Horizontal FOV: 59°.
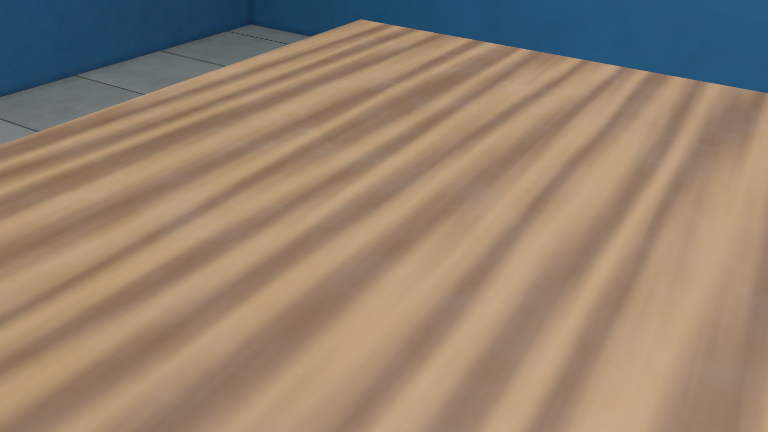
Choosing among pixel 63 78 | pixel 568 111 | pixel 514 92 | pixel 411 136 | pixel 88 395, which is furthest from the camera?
pixel 63 78

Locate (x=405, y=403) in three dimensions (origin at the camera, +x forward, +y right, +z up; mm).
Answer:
(270, 9, -75)

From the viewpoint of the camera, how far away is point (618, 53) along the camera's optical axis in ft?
9.73

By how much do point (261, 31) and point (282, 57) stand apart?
3280mm

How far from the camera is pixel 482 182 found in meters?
0.45

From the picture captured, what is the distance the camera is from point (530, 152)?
497 millimetres

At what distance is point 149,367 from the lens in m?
0.28

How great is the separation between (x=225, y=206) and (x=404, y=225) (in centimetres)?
10.8

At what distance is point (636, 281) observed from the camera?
0.35 metres

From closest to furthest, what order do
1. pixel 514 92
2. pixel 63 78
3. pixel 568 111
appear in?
pixel 568 111 → pixel 514 92 → pixel 63 78

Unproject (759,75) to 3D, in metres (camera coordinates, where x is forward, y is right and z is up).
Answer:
(2.730, 1.517, 0.568)

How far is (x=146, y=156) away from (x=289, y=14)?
3.48 metres

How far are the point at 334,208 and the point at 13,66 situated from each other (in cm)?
280.8

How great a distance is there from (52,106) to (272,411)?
9.001 ft

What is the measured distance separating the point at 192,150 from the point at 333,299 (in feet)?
0.66

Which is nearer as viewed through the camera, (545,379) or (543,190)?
(545,379)

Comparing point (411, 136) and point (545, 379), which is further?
point (411, 136)

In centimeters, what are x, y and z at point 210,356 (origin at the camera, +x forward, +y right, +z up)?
(28.9, -7.4, -6.0)

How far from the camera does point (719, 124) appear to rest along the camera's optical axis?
22.31 inches

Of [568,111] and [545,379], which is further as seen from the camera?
[568,111]

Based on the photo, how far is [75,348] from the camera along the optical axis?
0.951 feet

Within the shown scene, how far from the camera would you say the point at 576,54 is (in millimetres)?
3058

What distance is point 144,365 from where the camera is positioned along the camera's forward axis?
0.28 meters
